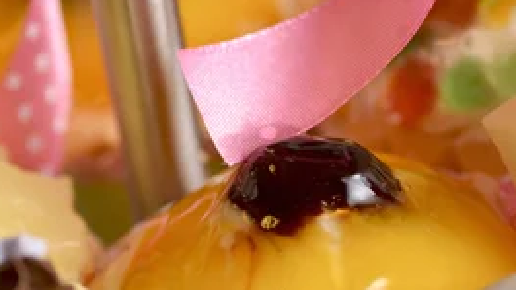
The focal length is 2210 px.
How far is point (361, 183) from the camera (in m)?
0.320
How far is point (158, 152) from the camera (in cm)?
36.1
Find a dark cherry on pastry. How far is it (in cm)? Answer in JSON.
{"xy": [310, 181], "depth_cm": 31.8}
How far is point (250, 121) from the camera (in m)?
0.329
